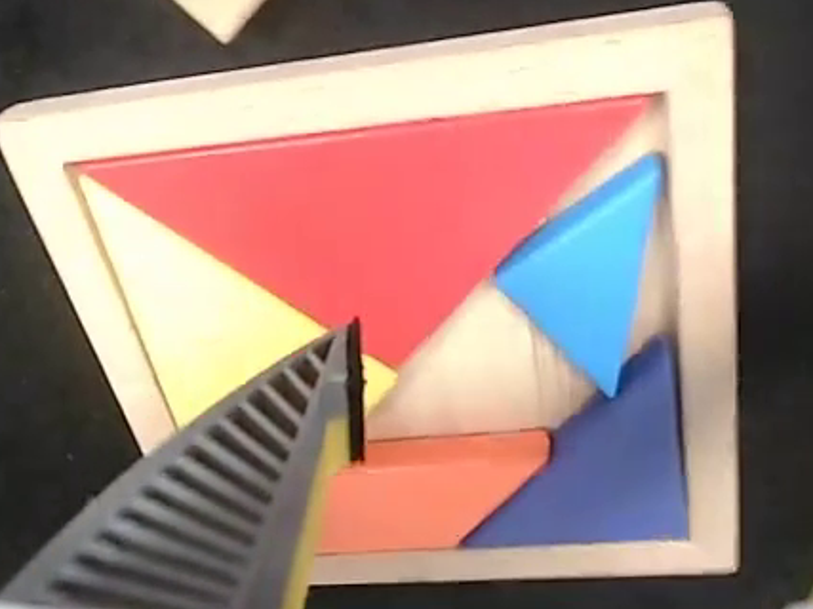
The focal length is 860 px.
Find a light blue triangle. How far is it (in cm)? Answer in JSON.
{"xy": [574, 275], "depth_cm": 14.9}
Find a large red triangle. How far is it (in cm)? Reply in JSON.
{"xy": [379, 223], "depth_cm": 15.0}
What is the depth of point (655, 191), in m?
0.142
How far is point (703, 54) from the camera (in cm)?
13.2
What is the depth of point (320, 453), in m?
0.108
